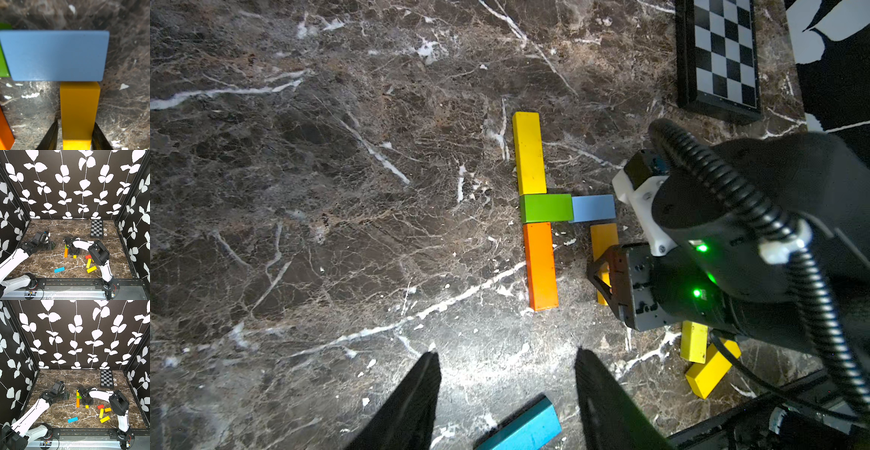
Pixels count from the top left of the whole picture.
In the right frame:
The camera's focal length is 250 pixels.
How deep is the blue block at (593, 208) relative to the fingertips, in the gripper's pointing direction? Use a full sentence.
The forward distance from the fingertips along the approach axis to the blue block at (593, 208) is 21.7cm.

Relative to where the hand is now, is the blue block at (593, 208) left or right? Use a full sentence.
To center on the blue block at (593, 208), the arm must translate right.

